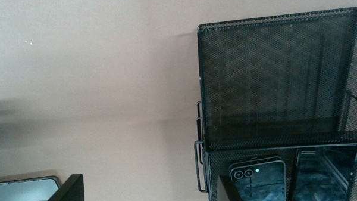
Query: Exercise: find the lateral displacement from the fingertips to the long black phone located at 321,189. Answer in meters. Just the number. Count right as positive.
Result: 0.219
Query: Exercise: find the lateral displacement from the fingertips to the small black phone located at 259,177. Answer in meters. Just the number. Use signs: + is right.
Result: 0.134
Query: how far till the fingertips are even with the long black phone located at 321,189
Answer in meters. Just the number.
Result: 0.133
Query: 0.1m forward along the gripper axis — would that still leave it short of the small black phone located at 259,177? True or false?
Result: True.
